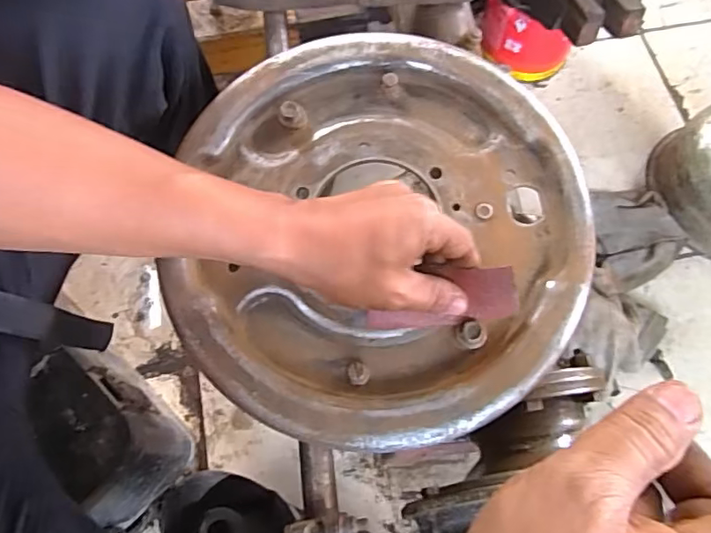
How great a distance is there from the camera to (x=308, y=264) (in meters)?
0.301

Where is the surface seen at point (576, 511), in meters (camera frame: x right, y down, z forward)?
(0.067, 0.073, 0.164)

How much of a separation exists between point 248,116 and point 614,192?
1.962 feet

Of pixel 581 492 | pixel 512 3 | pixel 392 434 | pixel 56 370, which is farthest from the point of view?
pixel 512 3

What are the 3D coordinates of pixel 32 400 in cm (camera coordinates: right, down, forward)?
(-28.0, 11.5, 50.1)

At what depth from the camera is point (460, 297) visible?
1.155 feet

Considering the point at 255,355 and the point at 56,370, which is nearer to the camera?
the point at 255,355

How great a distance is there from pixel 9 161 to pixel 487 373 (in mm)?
291

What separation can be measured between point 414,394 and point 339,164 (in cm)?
17.4

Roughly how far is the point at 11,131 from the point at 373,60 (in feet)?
0.812

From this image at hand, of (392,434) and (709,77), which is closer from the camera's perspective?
(392,434)

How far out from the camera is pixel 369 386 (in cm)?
36.8

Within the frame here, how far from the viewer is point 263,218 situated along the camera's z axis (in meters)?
0.298

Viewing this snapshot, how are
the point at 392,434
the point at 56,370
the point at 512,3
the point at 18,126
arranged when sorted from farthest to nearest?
the point at 512,3
the point at 56,370
the point at 392,434
the point at 18,126

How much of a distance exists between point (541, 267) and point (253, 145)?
0.761 feet

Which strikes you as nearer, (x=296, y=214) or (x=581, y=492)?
(x=581, y=492)

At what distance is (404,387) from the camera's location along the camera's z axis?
14.30 inches

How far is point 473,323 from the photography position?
35.7 centimetres

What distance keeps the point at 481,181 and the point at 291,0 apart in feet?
0.773

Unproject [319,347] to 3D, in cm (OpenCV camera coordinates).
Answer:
(-2.4, 5.4, 37.7)

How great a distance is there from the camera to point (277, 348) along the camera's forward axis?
0.380 meters

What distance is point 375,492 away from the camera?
0.672m

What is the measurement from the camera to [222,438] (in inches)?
27.44
